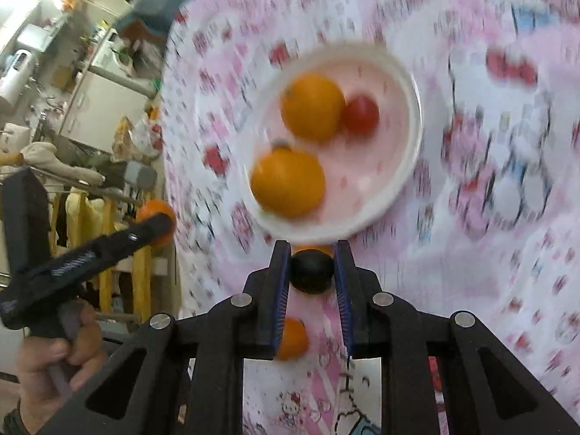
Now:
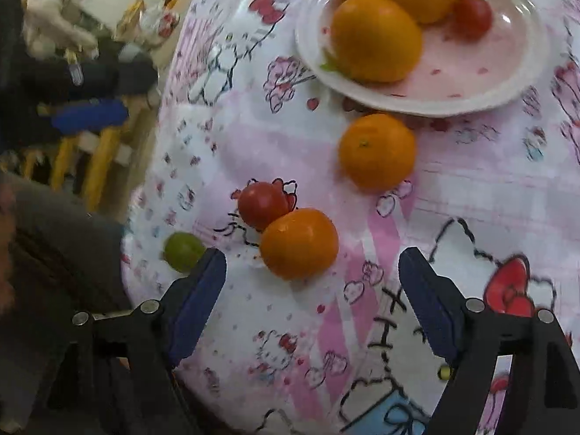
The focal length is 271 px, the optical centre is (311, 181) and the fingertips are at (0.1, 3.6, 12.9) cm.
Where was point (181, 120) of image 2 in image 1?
[191, 265]
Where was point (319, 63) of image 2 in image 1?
[258, 211]
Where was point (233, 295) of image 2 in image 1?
[258, 375]
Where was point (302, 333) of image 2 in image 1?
[301, 390]
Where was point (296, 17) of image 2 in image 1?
[237, 165]
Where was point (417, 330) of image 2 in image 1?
[364, 378]
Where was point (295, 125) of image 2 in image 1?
[262, 258]
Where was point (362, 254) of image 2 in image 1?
[325, 335]
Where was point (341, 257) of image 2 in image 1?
[314, 340]
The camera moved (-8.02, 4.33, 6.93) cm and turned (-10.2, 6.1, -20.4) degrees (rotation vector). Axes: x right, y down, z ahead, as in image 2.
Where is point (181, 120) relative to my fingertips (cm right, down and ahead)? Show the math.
Match in image 1: (191, 265)
Lens distortion: too large to triangulate
Depth by eye ~ 22.1 cm
Right of the camera ~ -11.8 cm
Down from the camera ~ -5.5 cm
Offset = (right, down, depth) - fingertips = (-11.8, -5.5, 22.1) - (0.1, 3.6, 12.9) = (-11.9, -9.1, 9.2) cm
Between the fingers? no
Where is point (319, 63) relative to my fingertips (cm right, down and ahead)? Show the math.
Match in image 1: (258, 211)
Lens distortion: small
With the camera's turn undone = (258, 211) rotated by (10.2, -6.1, 20.4) degrees = (229, 138)
Parallax in x = 229 - 319 = -90 px
Pixels from centre = 229 - 311 = -82 px
Depth = (focal length * move right - pixels from centre * move ahead) / parallax = (271 * (-8.02) - (-82) * 6.93) / (-90) = (-2173.42 - (-568.26)) / (-90) = -1605.16 / (-90) = 17.8 cm
Right of the camera ~ 0.5 cm
Down from the camera ~ -8.3 cm
Offset = (right, down, depth) - fingertips = (0.5, -8.3, 17.8) - (0.1, 3.6, 12.9) = (0.4, -11.9, 4.9) cm
Between the fingers? no
